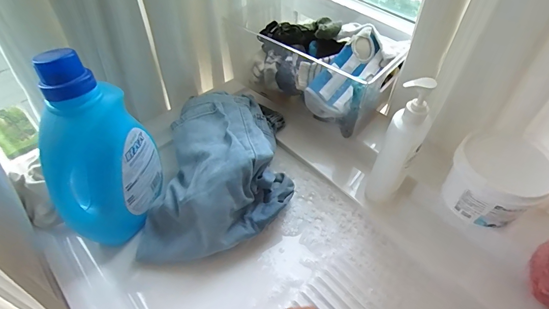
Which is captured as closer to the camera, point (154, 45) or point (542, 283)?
point (542, 283)

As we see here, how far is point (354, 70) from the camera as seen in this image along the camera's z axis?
0.668 meters

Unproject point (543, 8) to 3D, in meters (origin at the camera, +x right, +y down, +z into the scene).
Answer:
(0.321, -0.175, 0.410)

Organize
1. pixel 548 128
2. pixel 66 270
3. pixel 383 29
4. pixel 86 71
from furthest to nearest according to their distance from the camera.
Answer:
pixel 383 29 → pixel 66 270 → pixel 548 128 → pixel 86 71

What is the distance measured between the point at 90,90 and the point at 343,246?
1.419 feet

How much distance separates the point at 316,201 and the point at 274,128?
6.99 inches

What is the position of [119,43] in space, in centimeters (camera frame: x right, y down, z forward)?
(-26.3, -18.9, 58.5)

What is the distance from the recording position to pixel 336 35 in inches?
26.93

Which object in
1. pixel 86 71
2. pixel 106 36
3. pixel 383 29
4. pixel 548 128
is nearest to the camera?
pixel 86 71

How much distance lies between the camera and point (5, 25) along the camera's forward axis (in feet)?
1.601

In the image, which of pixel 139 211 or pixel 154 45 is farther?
pixel 154 45

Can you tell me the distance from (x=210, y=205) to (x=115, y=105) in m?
0.190

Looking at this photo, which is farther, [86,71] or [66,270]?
[66,270]

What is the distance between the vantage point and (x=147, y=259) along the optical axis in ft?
1.755

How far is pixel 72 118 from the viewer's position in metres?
0.426

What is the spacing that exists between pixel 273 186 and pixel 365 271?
0.206 m

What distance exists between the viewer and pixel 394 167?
21.00 inches

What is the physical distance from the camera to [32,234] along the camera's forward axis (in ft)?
1.955

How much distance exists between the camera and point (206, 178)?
523mm

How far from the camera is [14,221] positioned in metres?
0.567

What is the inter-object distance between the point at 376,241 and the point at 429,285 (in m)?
0.099

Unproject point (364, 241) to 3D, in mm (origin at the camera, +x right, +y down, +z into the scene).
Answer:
(149, 145, 570)

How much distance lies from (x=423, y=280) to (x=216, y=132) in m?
0.419
